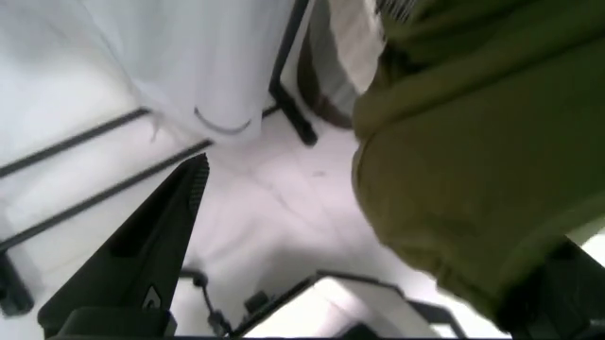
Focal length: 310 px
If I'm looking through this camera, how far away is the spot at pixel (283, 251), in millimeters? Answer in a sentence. The estimated depth of the spot at pixel (283, 251) from the camera is 752 mm.
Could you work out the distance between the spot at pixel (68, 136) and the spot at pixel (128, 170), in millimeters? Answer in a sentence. Taking depth into account, the spot at pixel (68, 136) and the spot at pixel (128, 170) are 149 mm apart.
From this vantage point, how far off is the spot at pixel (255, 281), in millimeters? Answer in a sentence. The z-distance from the camera to the spot at pixel (255, 281) is 720 mm.
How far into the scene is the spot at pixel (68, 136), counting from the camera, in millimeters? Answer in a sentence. The spot at pixel (68, 136) appears at a camera distance of 685 mm.
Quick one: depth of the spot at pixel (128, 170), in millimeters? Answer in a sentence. The distance from the camera to the spot at pixel (128, 170) comes out to 702 mm.
